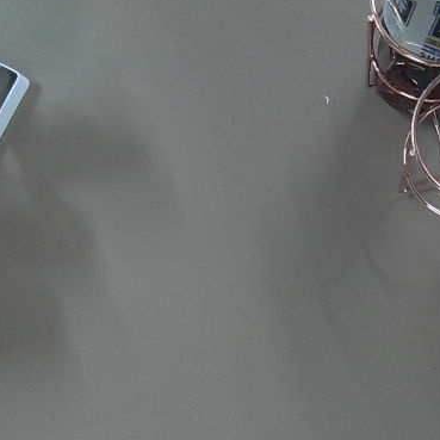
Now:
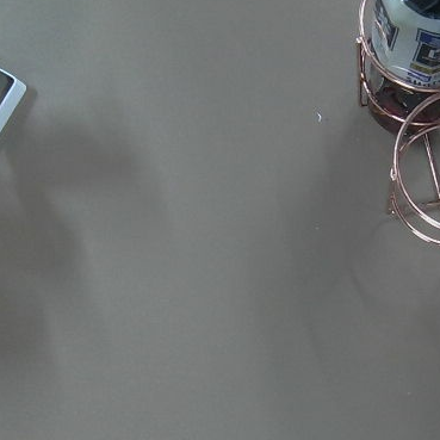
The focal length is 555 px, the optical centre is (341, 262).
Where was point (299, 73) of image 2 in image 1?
[305, 56]
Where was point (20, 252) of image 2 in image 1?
[33, 247]
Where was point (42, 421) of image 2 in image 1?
[65, 415]
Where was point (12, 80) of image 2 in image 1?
[15, 75]
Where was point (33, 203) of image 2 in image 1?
[44, 198]
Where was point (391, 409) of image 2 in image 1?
[413, 385]
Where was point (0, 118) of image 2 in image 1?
[5, 114]
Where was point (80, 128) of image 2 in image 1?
[86, 120]
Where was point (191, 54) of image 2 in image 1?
[194, 41]
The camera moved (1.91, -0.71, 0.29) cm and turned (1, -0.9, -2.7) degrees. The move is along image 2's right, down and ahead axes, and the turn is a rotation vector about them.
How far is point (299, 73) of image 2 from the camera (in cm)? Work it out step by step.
Same point in image 1: (305, 56)
Lens distortion: small
With the camera's turn undone = (305, 56) rotated by (-1, 0.9, 2.7) degrees = (323, 66)
Disparity in x = 323 - 299 = 24 px
Pixels from centre = 323 - 341 = -18 px
Depth = (focal length · move right - pixels from centre · move ahead) / disparity = (555 · 1.91 - (-18) · 0.29) / 24 = (1060.05 - (-5.22)) / 24 = 1065.27 / 24 = 44.4 cm
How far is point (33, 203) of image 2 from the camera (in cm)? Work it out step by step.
Same point in image 1: (44, 198)
Lens distortion: small
With the camera's turn undone = (44, 198) rotated by (-1, 0.9, 2.7) degrees = (59, 195)
Disparity in x = 59 - 33 = 26 px
Pixels from centre = 59 - 341 = -282 px
Depth = (focal length · move right - pixels from centre · move ahead) / disparity = (555 · 1.91 - (-282) · 0.29) / 26 = (1060.05 - (-81.78)) / 26 = 1141.83 / 26 = 43.9 cm
